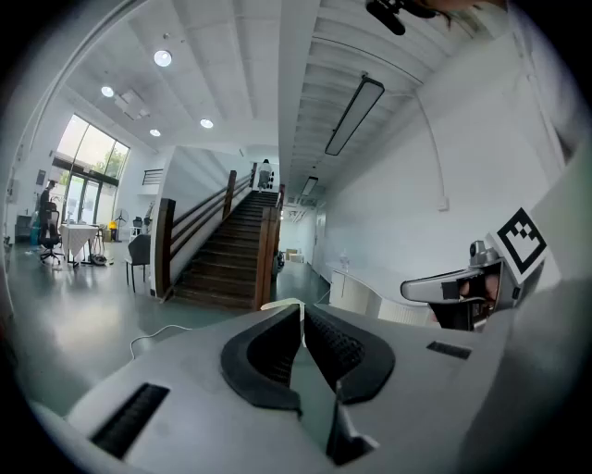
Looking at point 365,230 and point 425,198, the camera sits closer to point 425,198.
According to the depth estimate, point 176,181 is 1.45 m from the camera.
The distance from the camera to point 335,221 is 2.89 m.
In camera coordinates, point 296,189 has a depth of 4.15 m.
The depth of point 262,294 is 1.43 m.
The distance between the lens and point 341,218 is 2.59 m.
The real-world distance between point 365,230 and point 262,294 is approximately 1.51 m.
